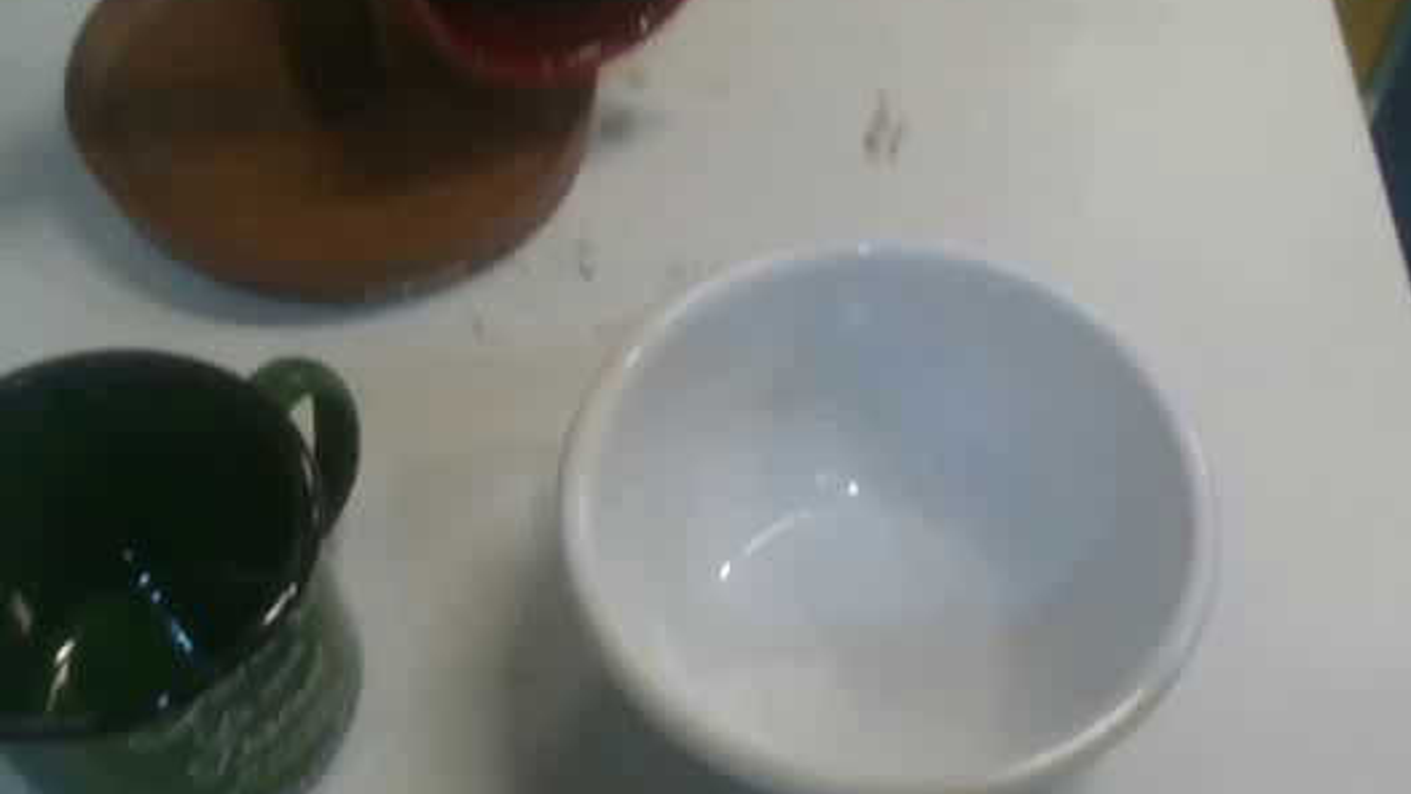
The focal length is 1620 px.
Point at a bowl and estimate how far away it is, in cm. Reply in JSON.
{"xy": [883, 524], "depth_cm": 41.1}
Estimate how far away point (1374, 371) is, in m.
0.472
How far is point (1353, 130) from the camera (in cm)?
52.0
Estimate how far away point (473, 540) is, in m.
0.422
